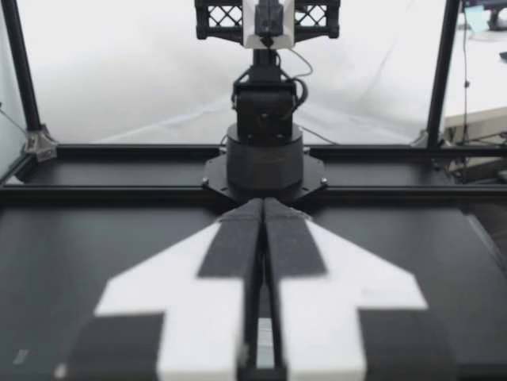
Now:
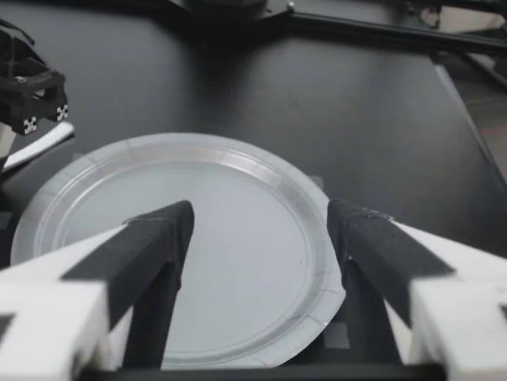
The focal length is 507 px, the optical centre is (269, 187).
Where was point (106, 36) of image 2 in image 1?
[166, 230]
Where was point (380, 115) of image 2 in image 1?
[421, 276]
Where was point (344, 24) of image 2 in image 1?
[375, 190]
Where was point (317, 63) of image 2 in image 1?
[355, 231]
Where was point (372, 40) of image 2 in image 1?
[404, 201]
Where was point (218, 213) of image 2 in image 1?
out of view
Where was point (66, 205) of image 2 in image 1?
out of view
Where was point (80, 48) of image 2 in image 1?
[145, 245]
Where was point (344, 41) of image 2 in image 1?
[377, 206]
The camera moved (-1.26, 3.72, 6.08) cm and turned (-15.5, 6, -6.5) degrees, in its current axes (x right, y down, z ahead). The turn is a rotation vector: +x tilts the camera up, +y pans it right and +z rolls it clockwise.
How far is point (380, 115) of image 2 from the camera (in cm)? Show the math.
Match in image 1: (421, 276)
Lens distortion: small
Corrected for the turn = (421, 276) rotated by (15.5, -6, 6.5) degrees = (360, 151)
Shift in y = 151 - 115 = 36 px
Pixels from centre = 151 - 187 = -36 px
Depth = (focal length * move down - pixels from centre * move ahead) / shift = (507 * 3.72 - (-36) * 6.08) / 36 = (1886.04 - (-218.88)) / 36 = 2104.92 / 36 = 58.5 cm
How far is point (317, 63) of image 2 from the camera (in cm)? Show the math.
Match in image 1: (355, 231)
Lens distortion: small
Corrected for the turn = (355, 231) rotated by (15.5, -6, 6.5) degrees = (304, 100)
Shift in y = 100 - 63 = 37 px
Pixels from centre = 100 - 187 = -87 px
Depth = (focal length * move down - pixels from centre * move ahead) / shift = (507 * 3.72 - (-87) * 6.08) / 37 = (1886.04 - (-528.96)) / 37 = 2415 / 37 = 65.3 cm
